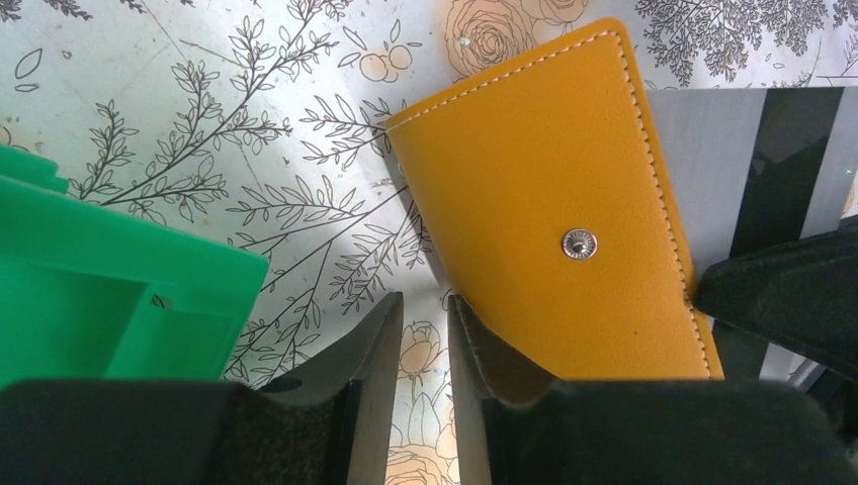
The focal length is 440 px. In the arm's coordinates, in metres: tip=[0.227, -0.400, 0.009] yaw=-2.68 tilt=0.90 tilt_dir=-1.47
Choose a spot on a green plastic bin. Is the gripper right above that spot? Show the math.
Green plastic bin: pixel (93, 263)
Where the gripper would land: (417, 298)
Offset right in the image ≈ -0.080 m
Offset up in the image ≈ 0.020 m
Image right, in the arm's axes = (cos(yaw), sin(yaw)) = (cos(-2.68), sin(-2.68)) = (-0.895, -0.445)
Image up, in the arm's axes = (-sin(yaw), cos(yaw)) = (0.445, -0.895)
Move = offset right × image right + offset up × image up = -0.080 × (-0.895, -0.445) + 0.020 × (0.445, -0.895) = (0.081, 0.018) m
Goal = tip + move = (0.227, -0.400) + (0.081, 0.018) = (0.308, -0.382) m
Distance to move = √(0.081² + 0.018²) = 0.083 m
Lined up (within 0.02 m)? 0.083 ≥ 0.02, so no
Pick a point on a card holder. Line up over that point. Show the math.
Card holder: pixel (528, 152)
Where the gripper would land: (417, 298)
Offset right in the image ≈ 0.010 m
Offset up in the image ≈ 0.045 m
Image right, in the arm's axes = (cos(yaw), sin(yaw)) = (cos(-2.68), sin(-2.68)) = (-0.895, -0.445)
Image up, in the arm's axes = (-sin(yaw), cos(yaw)) = (0.445, -0.895)
Move = offset right × image right + offset up × image up = 0.010 × (-0.895, -0.445) + 0.045 × (0.445, -0.895) = (0.011, -0.045) m
Goal = tip + move = (0.227, -0.400) + (0.011, -0.045) = (0.238, -0.445) m
Distance to move = √(0.011² + (-0.045)²) = 0.046 m
Lined up to begin with (within 0.02 m)? 0.046 ≥ 0.02, so no
